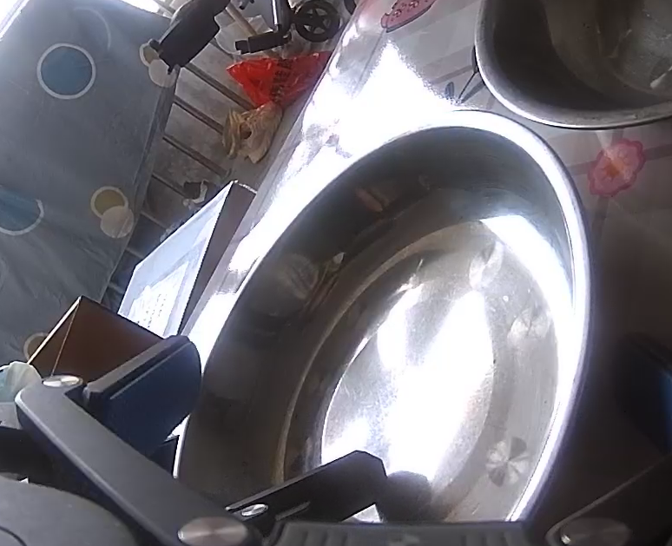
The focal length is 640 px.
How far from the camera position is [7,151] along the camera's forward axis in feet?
6.782

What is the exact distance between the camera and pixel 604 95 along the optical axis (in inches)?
7.48

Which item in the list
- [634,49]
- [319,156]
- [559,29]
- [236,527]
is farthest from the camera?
[319,156]

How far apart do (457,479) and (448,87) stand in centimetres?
20.7

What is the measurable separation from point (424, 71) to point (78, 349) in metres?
0.477

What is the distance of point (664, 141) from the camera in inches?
6.84

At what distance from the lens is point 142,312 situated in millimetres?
893

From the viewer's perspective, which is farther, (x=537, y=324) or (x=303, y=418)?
(x=303, y=418)

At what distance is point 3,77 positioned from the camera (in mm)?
2058

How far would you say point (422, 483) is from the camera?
6.67 inches

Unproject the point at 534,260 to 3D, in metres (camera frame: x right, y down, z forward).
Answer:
(0.053, -0.003, 0.168)

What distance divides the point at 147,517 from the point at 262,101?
232.4 centimetres

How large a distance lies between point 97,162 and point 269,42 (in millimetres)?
877

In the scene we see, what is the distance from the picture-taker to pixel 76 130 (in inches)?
86.61

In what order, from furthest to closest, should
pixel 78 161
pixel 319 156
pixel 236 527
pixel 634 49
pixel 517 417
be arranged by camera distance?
pixel 78 161, pixel 319 156, pixel 634 49, pixel 517 417, pixel 236 527

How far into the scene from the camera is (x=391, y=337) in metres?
0.213

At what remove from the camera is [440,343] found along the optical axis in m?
0.190

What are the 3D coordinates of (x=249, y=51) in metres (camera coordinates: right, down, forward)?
(-0.255, -0.623, 1.766)

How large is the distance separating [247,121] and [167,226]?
0.503 meters

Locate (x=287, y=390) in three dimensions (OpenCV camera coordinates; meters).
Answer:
(-0.018, 0.043, 0.237)

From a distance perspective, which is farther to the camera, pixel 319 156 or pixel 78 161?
pixel 78 161

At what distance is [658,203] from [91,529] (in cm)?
16.4

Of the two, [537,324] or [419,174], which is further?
[419,174]
